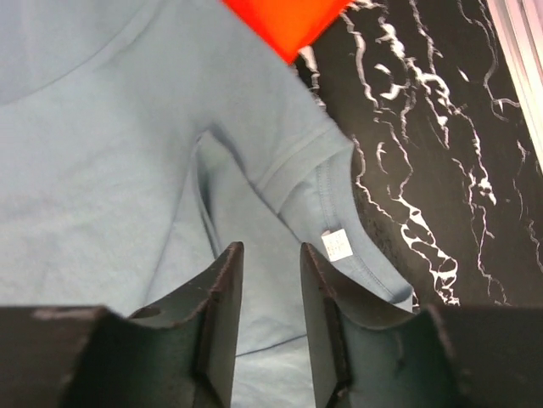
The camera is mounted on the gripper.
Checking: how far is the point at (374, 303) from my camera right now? Maybe 8.2 centimeters.
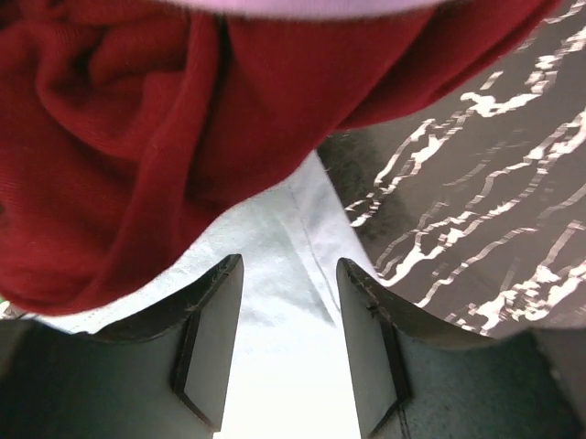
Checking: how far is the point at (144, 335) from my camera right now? Maybe 7.1 centimeters.
